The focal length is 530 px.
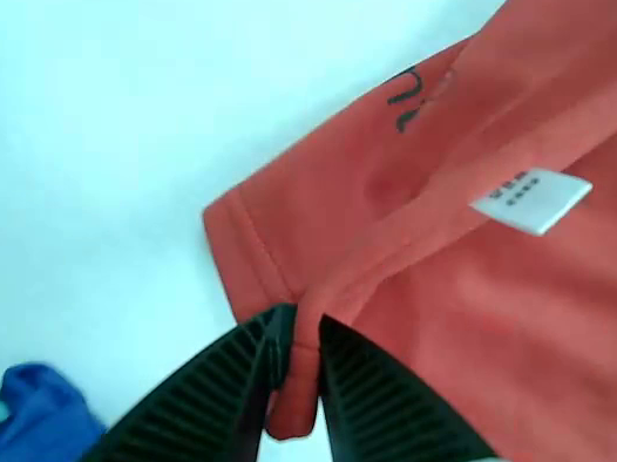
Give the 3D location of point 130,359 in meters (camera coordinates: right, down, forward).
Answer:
(-0.078, 0.057, 0.235)

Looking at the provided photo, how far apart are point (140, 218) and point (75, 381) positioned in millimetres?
83

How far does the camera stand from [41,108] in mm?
222

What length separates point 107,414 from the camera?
242 mm

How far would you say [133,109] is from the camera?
21.6 cm

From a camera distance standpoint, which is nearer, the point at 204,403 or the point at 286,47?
the point at 204,403

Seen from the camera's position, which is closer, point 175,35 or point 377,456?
point 377,456

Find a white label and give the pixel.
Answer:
(530, 199)

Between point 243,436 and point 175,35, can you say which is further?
point 175,35

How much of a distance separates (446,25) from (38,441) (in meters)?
0.231

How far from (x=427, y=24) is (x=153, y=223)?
5.22 inches

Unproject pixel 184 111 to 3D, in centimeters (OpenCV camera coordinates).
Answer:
(-4.9, -4.7, 21.3)

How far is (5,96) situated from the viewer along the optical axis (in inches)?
8.78

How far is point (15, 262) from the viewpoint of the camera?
0.774ft

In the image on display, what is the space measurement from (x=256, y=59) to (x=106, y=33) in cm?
6.0

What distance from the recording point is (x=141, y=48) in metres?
0.211

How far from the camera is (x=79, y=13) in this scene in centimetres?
21.2

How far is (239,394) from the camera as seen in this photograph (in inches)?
3.91
